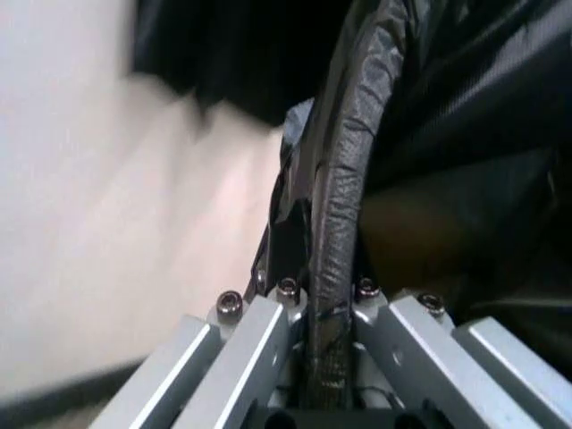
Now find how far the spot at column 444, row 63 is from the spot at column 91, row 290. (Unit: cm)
42.0 cm
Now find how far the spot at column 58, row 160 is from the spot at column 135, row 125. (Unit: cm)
7.9 cm
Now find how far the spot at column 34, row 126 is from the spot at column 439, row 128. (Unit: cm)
34.6 cm
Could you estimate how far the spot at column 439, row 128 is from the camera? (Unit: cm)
13.0 cm
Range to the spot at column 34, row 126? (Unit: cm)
27.8 cm
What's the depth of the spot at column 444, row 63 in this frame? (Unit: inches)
4.7 in
